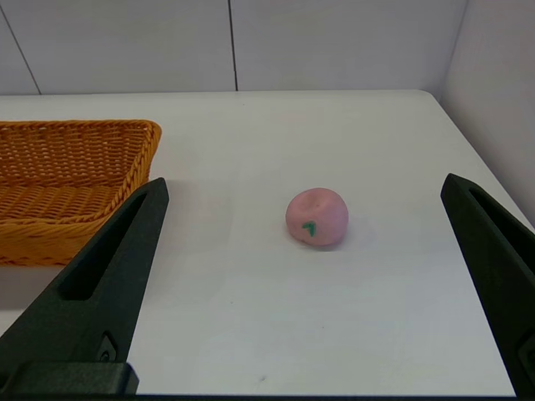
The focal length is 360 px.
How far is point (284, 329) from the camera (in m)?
0.309
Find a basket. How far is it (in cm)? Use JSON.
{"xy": [25, 184], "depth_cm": 46.2}
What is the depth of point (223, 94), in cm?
64.7
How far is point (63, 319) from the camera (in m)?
0.070
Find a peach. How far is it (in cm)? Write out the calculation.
Position in the image: (316, 216)
Edges: (285, 218), (348, 218)
Size in pixels = 348 - 285 = 63 px
True size ≈ 6.3 cm
Distance from the camera = focal length · true size / size in pixels = 360 · 6.3 / 63 = 36.0 cm
